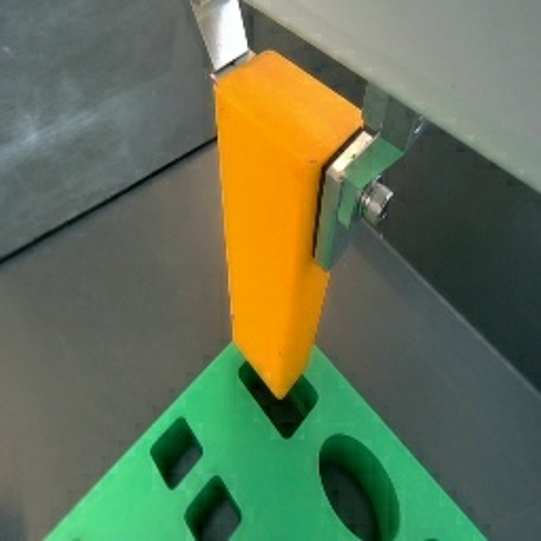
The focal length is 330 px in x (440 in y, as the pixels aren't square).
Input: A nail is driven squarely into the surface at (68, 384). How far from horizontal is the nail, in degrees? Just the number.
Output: 90
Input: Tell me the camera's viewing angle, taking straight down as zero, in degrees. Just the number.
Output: 38
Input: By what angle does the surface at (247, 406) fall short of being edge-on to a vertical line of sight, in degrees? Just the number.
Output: 89
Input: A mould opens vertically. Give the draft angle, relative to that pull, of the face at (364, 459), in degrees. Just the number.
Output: 5
